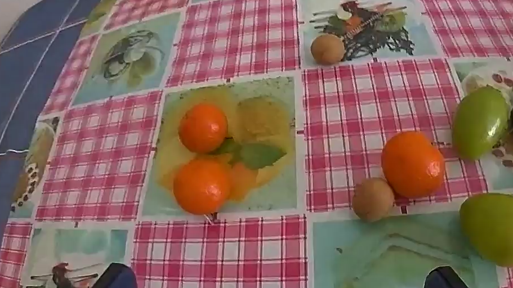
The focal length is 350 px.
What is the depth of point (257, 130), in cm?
25.3
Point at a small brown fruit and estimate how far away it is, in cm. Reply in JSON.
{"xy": [373, 196], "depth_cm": 18.8}
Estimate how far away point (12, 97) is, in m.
0.364
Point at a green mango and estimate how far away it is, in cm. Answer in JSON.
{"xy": [501, 226], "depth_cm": 15.6}
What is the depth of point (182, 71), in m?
0.302
